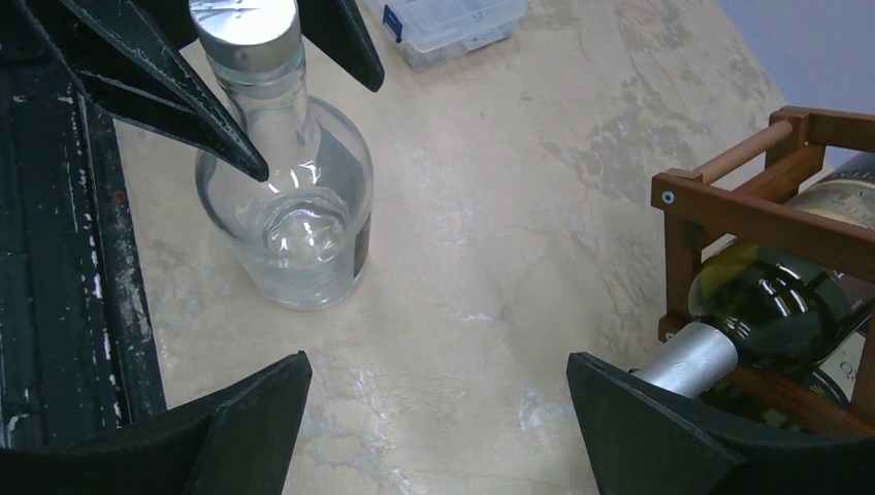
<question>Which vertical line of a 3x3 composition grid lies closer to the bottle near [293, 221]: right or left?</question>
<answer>Left.</answer>
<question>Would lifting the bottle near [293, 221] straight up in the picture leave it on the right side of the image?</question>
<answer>No.</answer>
